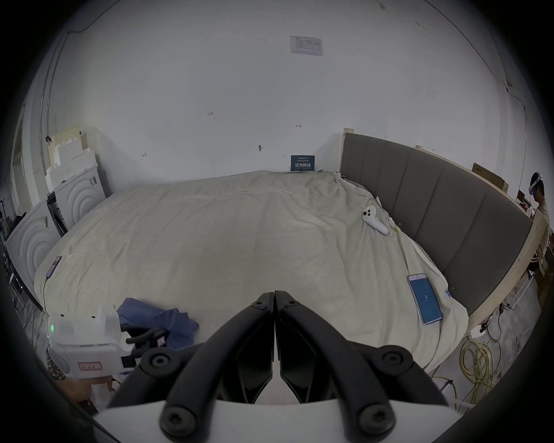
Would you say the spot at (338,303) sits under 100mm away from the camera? No
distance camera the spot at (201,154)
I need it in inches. 41.7in
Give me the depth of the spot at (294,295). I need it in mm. 342mm
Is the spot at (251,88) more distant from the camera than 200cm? No
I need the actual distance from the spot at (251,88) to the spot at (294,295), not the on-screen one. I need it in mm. 1181mm
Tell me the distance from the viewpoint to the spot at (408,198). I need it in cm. 45.7cm
